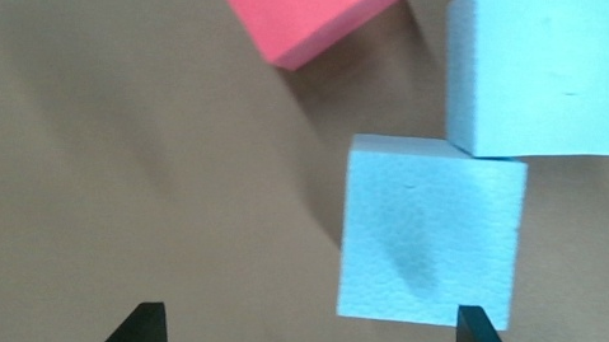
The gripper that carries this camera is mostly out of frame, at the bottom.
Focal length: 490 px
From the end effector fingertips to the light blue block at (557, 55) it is 5 in.
